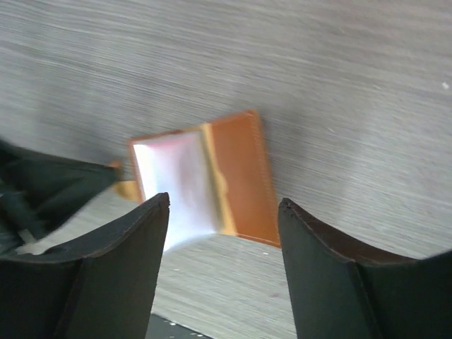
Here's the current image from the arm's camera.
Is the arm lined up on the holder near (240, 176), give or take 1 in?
no
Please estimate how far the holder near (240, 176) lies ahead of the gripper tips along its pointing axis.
7.5 cm
